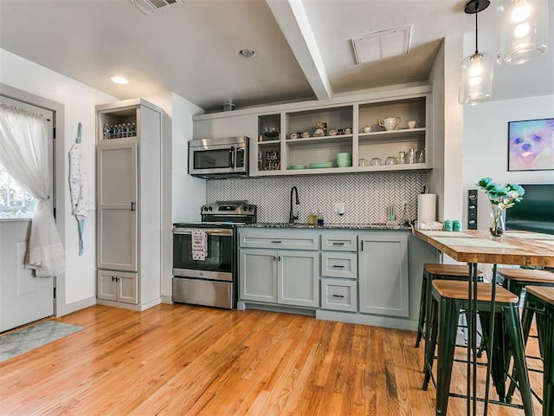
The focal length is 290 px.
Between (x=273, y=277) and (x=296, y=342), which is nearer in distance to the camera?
(x=296, y=342)

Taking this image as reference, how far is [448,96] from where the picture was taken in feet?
7.53

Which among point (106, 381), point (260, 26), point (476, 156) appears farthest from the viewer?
point (476, 156)

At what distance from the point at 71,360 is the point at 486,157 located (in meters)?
4.78

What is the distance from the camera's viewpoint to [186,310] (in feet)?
10.1

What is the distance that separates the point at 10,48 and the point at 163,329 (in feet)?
9.08

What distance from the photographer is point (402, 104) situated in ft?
10.2

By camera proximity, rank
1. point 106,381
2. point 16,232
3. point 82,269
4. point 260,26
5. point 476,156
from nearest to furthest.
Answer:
point 106,381
point 260,26
point 16,232
point 82,269
point 476,156

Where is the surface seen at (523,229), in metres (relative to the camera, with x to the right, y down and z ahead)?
(2.89, 0.25, 3.37)

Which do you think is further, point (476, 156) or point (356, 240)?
point (476, 156)

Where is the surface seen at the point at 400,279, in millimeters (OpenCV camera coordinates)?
(1108, 642, 2578)

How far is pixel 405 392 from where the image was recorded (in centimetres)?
168

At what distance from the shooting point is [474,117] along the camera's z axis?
3.70 m

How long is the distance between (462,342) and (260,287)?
1826mm

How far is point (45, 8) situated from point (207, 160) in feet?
6.24

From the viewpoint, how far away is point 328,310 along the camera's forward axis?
2.79 metres

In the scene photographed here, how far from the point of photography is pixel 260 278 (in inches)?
119

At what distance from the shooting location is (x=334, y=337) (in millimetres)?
2418

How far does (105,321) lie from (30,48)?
8.26ft

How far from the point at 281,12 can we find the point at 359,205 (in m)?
2.18

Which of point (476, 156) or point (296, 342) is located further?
point (476, 156)

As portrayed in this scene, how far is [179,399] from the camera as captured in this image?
5.31ft

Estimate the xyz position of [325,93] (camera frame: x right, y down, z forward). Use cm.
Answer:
(50, -118, 295)
